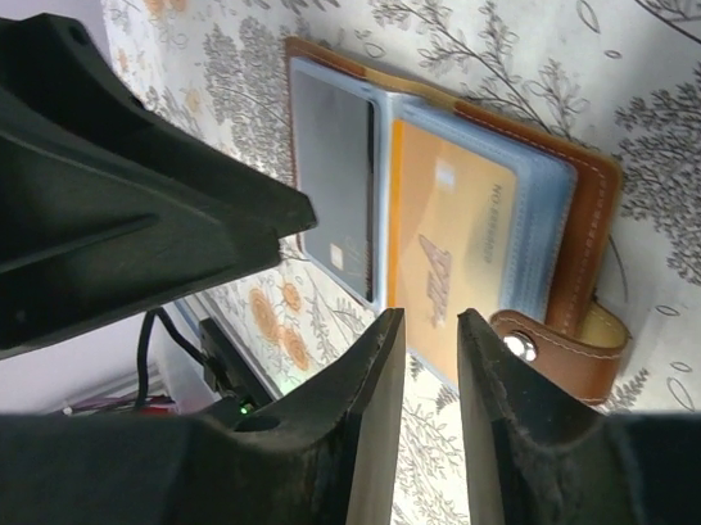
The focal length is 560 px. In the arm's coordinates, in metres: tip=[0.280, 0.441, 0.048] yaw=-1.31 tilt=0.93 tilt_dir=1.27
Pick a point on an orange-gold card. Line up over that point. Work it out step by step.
Orange-gold card: at (452, 188)
Spot straight below the gripper: (499, 287)
Offset right in the image: about -0.020 m
Offset up in the image: about 0.026 m
Image right, in the arm's axes = (cos(yaw), sin(yaw)) = (cos(-1.31), sin(-1.31)) = (0.258, -0.966)
Image up, in the arm's axes = (-sin(yaw), cos(yaw)) = (0.966, 0.258)
Move = offset right * image right + offset up * image up = -0.020 * (0.258, -0.966) + 0.026 * (0.966, 0.258) = (0.020, 0.026) m
New position = tip + move = (0.280, 0.441) + (0.020, 0.026) = (0.300, 0.467) m
Length of the move = sqrt(0.020^2 + 0.026^2) = 0.033 m
Lined up before moving (within 0.02 m)? 0.033 >= 0.02, so no
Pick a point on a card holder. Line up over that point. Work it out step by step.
Card holder: at (573, 344)
Spot straight below the gripper: (499, 287)
Offset right in the image: about 0.028 m
Offset up in the image: about -0.007 m
Image right, in the arm's axes = (cos(yaw), sin(yaw)) = (cos(-1.31), sin(-1.31)) = (0.258, -0.966)
Image up, in the arm's axes = (-sin(yaw), cos(yaw)) = (0.966, 0.258)
Move = offset right * image right + offset up * image up = 0.028 * (0.258, -0.966) + (-0.007) * (0.966, 0.258) = (0.000, -0.029) m
New position = tip + move = (0.280, 0.441) + (0.000, -0.029) = (0.280, 0.412) m
Length of the move = sqrt(0.000^2 + (-0.029)^2) = 0.029 m
Lined up before moving (within 0.02 m)? 0.029 >= 0.02, so no
